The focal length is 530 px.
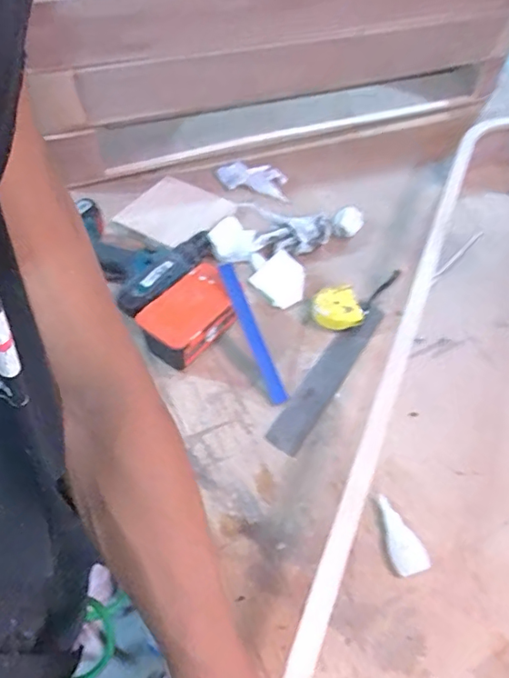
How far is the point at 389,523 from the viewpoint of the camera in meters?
0.587

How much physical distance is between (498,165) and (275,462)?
0.767 meters

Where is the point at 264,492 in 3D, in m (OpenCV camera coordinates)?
(0.012, 0.177, 0.611)

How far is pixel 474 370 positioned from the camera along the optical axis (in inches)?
29.19

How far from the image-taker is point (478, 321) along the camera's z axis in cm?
80.5

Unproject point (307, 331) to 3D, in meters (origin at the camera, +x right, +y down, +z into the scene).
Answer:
(0.077, -0.011, 0.761)

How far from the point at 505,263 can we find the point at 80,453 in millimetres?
799

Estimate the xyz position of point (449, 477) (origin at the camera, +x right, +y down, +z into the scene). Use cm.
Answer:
(23.5, 16.7, 63.6)

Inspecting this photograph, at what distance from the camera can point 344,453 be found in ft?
2.121

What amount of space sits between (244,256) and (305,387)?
10.01 inches

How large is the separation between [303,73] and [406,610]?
38.44 inches

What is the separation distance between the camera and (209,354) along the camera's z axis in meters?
0.727

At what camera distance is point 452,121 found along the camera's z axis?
107.8 centimetres

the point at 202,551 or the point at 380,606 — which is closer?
the point at 202,551

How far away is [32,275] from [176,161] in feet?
2.516

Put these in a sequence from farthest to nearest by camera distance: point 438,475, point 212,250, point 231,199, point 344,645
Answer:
point 231,199 → point 212,250 → point 438,475 → point 344,645

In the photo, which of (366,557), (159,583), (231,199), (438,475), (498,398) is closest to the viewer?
(159,583)

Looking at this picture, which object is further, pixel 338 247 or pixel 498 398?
pixel 338 247

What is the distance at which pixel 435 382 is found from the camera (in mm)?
723

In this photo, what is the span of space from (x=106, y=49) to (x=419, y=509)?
0.831m

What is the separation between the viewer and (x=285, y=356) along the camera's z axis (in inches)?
28.75

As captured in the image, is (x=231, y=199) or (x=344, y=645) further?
(x=231, y=199)

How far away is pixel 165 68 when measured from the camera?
0.896 metres
